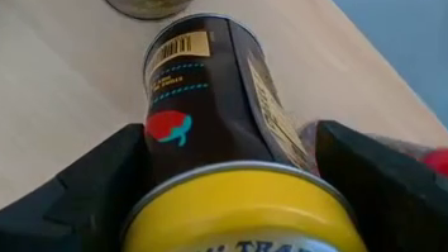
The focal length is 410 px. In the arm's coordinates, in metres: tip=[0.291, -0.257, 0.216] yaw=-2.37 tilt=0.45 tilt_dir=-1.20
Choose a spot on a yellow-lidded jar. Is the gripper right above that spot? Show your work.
Yellow-lidded jar: at (219, 167)
Where the gripper would land: (232, 147)
Error right in the image ≈ -0.013 m
Error up in the image ≈ 0.001 m
Image right, in the arm's axes = (cos(yaw), sin(yaw)) = (cos(-2.37), sin(-2.37)) = (-0.717, -0.697)
Image up, in the arm's axes = (-sin(yaw), cos(yaw)) = (0.697, -0.717)
Move = error right × image right + error up × image up = -0.013 × (-0.717, -0.697) + 0.001 × (0.697, -0.717) = (0.010, 0.008) m
Target = tip + move = (0.291, -0.257) + (0.010, 0.008) = (0.301, -0.249) m
Distance to move = √(0.010² + 0.008²) = 0.013 m
Lined up (within 0.02 m)? 0.013 < 0.02, so yes
